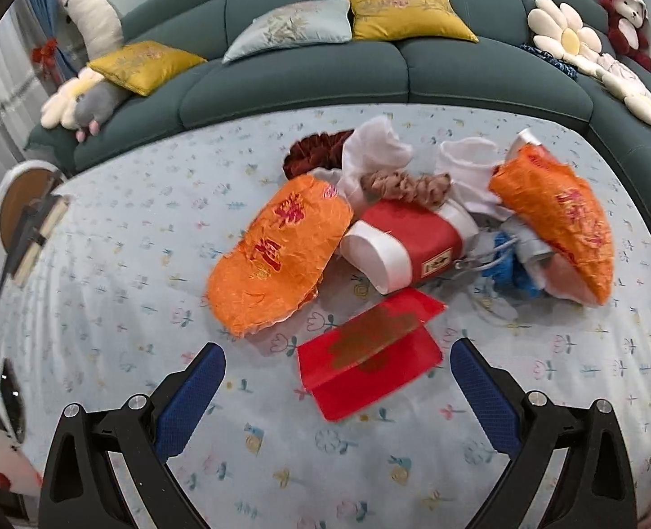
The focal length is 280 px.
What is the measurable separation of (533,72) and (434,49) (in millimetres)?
343

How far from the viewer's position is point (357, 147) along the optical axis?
0.202 metres

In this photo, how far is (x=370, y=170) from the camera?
0.696ft

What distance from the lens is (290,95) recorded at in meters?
0.660

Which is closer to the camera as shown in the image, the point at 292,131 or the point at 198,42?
the point at 292,131

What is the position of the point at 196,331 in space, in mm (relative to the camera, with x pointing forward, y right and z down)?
(206, -106, 55)

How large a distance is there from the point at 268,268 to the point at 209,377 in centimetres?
11.2

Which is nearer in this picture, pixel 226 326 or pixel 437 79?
pixel 226 326

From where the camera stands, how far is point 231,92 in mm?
664

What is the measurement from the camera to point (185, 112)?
70.3cm

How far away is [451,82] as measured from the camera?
22.79 inches

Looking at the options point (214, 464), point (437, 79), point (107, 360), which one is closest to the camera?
point (214, 464)

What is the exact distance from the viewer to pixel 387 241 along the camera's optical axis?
0.172 metres

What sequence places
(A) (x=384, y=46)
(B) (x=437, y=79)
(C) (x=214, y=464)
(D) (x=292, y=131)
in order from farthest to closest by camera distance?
(A) (x=384, y=46)
(B) (x=437, y=79)
(D) (x=292, y=131)
(C) (x=214, y=464)

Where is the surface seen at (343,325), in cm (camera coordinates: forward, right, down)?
(18.6, 1.2, 4.1)

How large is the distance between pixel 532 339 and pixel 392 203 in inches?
6.08

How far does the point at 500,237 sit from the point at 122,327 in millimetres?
341

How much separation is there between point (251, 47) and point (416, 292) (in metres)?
0.927

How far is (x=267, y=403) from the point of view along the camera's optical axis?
6.70 inches

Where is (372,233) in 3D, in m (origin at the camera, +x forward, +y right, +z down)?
(0.176, 0.030, -0.020)

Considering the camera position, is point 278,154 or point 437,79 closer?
point 278,154

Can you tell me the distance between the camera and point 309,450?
15.0 centimetres

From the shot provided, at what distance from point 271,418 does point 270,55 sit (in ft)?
3.025
